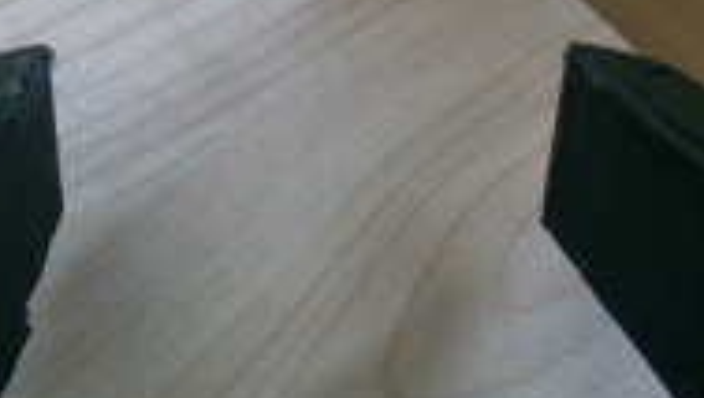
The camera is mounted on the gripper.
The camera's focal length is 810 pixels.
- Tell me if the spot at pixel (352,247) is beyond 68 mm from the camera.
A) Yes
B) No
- A
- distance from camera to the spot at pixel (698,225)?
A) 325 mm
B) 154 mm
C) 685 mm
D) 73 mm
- D
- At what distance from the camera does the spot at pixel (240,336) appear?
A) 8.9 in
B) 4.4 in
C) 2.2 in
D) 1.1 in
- B
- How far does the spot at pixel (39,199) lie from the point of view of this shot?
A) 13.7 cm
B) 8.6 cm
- B
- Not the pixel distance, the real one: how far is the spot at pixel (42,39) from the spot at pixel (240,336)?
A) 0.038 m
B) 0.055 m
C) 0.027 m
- B
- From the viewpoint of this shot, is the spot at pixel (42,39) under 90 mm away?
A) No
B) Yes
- A
